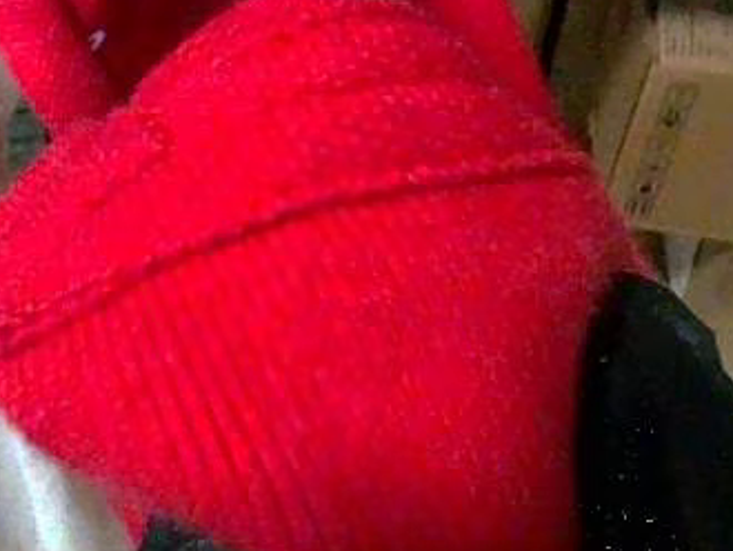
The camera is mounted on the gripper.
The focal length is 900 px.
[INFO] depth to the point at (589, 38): 922 mm.
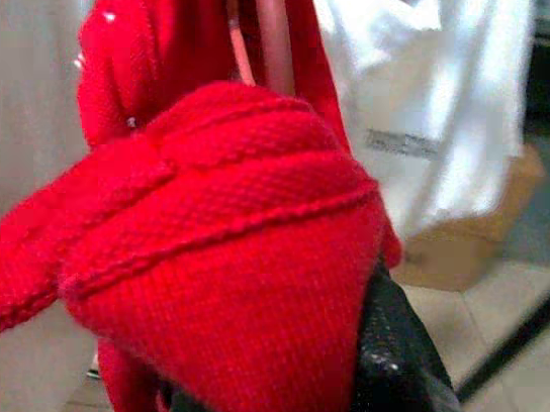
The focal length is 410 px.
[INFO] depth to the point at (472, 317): 1054 mm.
